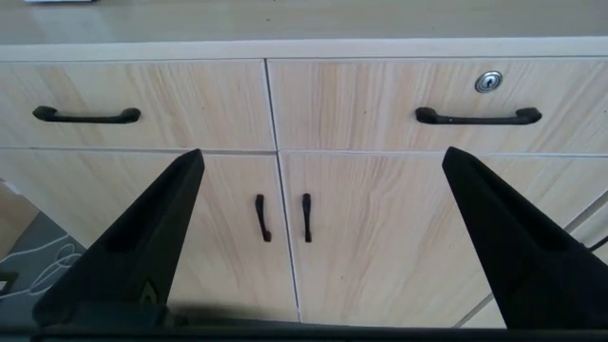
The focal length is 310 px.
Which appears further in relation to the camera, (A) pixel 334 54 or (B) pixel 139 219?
(A) pixel 334 54

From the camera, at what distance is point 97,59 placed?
0.987ft

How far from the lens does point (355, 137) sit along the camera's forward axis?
1.062 feet

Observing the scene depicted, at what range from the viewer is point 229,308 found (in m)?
0.78

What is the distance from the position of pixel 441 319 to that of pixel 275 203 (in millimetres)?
469

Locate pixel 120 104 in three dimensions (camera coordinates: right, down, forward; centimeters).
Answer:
(-19.9, -7.4, 33.8)

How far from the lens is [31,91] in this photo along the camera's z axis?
34.4 cm

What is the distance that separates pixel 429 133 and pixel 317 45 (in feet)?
0.46

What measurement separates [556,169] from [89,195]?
0.64 m

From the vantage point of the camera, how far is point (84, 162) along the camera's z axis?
42.9 cm

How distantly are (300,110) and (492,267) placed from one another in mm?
242

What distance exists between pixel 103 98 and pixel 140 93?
4.9 cm

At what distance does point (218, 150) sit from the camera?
36.7 centimetres

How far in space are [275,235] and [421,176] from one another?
23.9 cm

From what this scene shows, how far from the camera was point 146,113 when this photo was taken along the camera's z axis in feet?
1.12

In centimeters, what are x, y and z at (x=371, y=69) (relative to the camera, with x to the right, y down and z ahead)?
(6.0, -9.0, 27.2)

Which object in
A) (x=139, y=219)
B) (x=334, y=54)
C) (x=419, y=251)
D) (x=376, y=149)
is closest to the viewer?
(x=139, y=219)

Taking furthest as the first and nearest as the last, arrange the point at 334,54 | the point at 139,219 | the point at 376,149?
the point at 376,149
the point at 334,54
the point at 139,219

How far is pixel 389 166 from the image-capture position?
0.35 meters

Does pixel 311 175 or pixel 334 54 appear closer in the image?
pixel 334 54

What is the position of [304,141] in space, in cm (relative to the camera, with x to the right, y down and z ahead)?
(0.2, -3.4, 33.7)

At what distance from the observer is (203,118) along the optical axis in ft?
1.10

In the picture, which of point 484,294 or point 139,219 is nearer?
point 139,219
